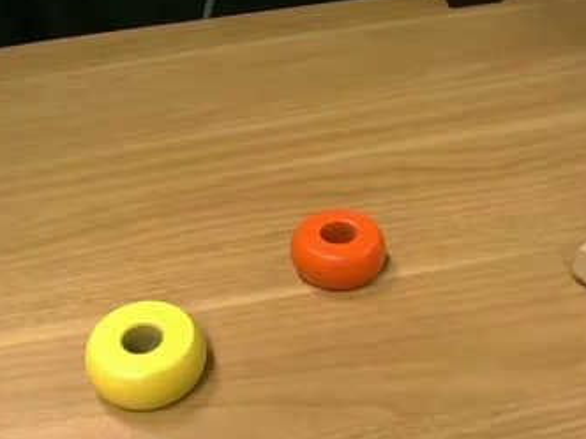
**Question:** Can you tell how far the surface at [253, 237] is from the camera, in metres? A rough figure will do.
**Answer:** It's about 0.35 metres away.

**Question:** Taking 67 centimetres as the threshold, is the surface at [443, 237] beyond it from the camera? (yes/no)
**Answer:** No.

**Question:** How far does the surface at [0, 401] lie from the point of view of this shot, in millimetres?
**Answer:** It's roughly 268 millimetres from the lens.

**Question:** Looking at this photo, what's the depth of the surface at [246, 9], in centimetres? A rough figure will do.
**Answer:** It's roughly 75 centimetres from the lens.

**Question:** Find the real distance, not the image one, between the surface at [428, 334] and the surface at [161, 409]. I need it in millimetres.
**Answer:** I get 116 millimetres.

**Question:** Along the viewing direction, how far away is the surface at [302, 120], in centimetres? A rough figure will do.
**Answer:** Around 45 centimetres.

